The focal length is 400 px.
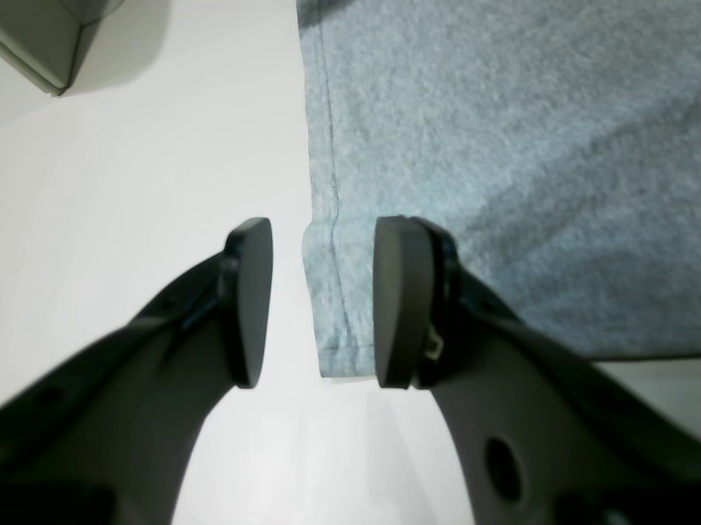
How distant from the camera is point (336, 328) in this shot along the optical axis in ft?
0.704

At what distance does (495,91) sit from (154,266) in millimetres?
251

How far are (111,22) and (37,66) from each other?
0.110 metres

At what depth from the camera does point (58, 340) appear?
28.5 cm

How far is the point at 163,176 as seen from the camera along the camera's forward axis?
12.20 inches

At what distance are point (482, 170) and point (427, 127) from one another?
47mm

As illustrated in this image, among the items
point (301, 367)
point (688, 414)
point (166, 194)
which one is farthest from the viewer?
point (166, 194)

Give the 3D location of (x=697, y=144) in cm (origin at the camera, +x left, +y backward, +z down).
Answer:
(-16.1, -18.7, -5.5)

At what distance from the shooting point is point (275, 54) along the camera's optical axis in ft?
1.041

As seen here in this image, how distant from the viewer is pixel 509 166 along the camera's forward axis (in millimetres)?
215

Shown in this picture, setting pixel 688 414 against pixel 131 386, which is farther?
pixel 688 414

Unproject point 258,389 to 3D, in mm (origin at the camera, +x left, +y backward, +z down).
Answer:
(51, -217, 70)

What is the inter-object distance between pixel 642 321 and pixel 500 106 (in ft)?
0.444

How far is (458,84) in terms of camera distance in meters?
0.245

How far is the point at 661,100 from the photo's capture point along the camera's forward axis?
0.659 ft

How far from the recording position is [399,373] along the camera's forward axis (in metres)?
0.092

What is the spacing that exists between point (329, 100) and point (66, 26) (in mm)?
358

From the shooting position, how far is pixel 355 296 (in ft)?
0.715

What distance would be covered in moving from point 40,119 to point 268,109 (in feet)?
0.969

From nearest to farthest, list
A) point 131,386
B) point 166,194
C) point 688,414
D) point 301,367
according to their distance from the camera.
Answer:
point 131,386, point 688,414, point 301,367, point 166,194

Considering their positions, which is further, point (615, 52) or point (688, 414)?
point (615, 52)

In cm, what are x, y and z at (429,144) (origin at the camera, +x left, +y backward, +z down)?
(-4.7, -23.8, -7.0)

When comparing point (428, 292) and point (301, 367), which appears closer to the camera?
point (428, 292)
